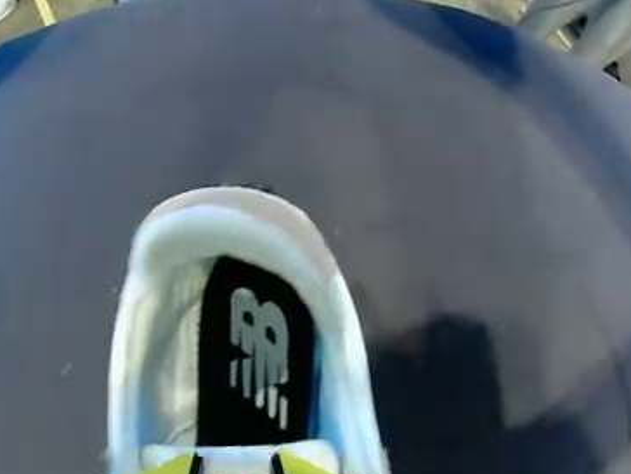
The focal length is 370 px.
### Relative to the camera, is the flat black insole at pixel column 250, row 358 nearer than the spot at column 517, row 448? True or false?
true

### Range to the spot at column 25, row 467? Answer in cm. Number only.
14.7

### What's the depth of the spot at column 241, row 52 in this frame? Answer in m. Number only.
0.238

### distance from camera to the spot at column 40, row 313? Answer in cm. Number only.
17.7

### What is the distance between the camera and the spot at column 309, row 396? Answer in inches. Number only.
5.4

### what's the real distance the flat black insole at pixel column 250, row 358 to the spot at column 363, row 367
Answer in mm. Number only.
56

